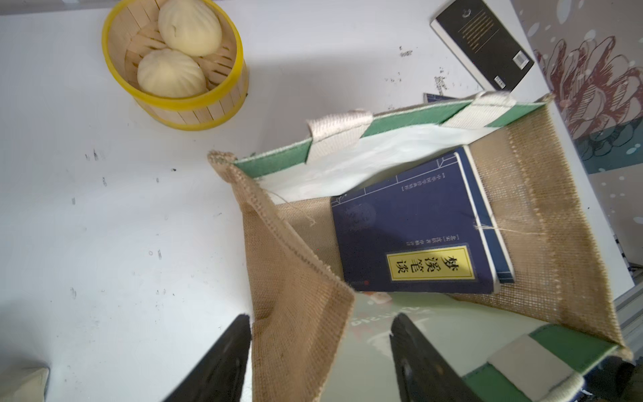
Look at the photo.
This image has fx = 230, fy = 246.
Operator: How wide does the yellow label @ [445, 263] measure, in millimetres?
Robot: The yellow label @ [445, 263] is approximately 28mm in width.
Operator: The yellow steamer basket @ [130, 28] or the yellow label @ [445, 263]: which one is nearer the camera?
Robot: Between the yellow steamer basket @ [130, 28] and the yellow label @ [445, 263], the one closer to the camera is the yellow label.
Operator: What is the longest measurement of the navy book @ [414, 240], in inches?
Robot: In the real world, the longest dimension of the navy book @ [414, 240] is about 7.2in.
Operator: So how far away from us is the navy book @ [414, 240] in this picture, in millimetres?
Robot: From the viewpoint of this photo, the navy book @ [414, 240] is 234mm away.
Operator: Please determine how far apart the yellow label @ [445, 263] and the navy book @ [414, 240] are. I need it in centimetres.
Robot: Straight-line distance, the yellow label @ [445, 263] to the navy book @ [414, 240]: 3.4cm.
